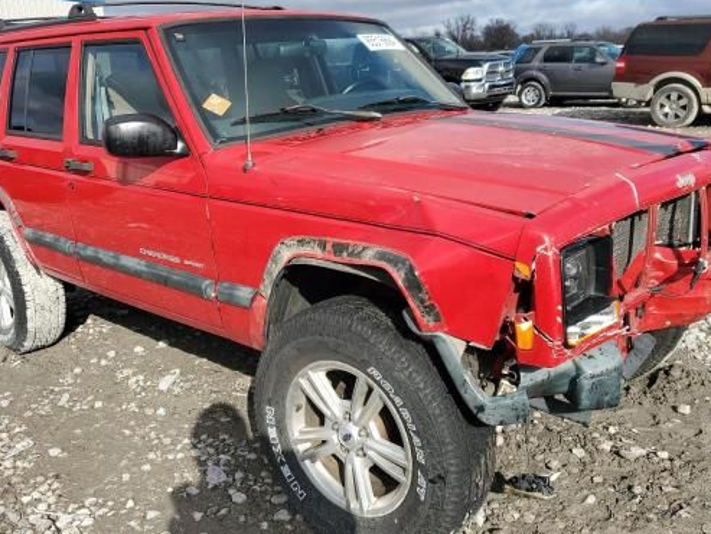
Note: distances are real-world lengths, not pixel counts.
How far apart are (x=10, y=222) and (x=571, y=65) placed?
15.7m

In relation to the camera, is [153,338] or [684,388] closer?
[684,388]

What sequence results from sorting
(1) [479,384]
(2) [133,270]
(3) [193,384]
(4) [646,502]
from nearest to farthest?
(1) [479,384], (4) [646,502], (2) [133,270], (3) [193,384]

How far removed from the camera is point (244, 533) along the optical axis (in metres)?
3.01

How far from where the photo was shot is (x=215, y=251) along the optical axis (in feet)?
10.4

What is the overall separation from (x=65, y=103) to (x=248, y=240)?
5.29 feet

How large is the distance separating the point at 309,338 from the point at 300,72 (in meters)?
1.51

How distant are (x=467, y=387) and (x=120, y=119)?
70.6 inches

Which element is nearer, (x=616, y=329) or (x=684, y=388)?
(x=616, y=329)

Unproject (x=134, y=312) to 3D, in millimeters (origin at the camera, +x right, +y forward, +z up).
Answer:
(-1701, 5540, -349)

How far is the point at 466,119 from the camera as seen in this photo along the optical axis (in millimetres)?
3630

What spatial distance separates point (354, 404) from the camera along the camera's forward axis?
2.72 m

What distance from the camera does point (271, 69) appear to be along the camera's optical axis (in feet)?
11.5

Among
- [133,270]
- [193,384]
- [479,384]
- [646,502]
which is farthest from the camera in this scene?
[193,384]

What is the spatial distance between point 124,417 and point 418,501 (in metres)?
2.09

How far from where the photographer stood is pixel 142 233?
3.51 metres

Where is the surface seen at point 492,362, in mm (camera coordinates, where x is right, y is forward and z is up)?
(475, 2531, -332)

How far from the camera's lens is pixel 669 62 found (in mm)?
13289

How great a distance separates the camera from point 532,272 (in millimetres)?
2150

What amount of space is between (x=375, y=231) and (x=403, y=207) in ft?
0.45

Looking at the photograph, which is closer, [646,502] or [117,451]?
[646,502]

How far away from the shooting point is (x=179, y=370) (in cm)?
448

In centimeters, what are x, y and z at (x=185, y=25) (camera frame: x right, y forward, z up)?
(-81, 342, 115)
